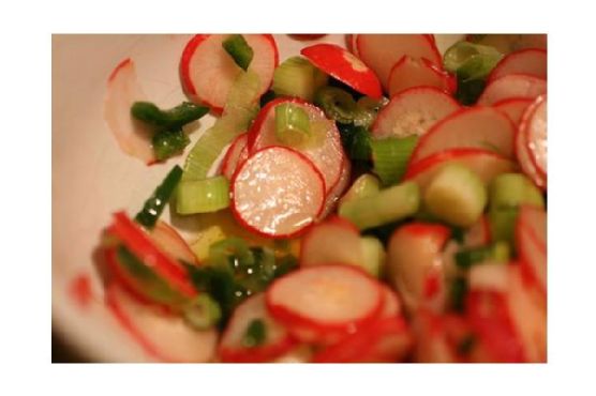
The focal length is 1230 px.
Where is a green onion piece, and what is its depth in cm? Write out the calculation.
Location: (225, 126)
Endpoints: (185, 180), (257, 75)
Size in pixels = sqrt((257 - 185)^2 + (180 - 75)^2) = 127 px
Actual size: about 3.8 cm
Distance from the camera = focal length * actual size / size in pixels = 1230 * 3.8 / 127 = 36.8 cm
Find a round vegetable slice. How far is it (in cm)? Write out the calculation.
Location: (326, 299)
Endpoints: (267, 299), (382, 299)
Size in pixels = 382 - 267 = 115 px
Actual size: about 2.9 cm
Distance from the camera = focal length * actual size / size in pixels = 1230 * 2.9 / 115 = 31.0 cm
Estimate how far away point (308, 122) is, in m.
0.362
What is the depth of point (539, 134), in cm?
32.5
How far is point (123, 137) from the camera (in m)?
0.348
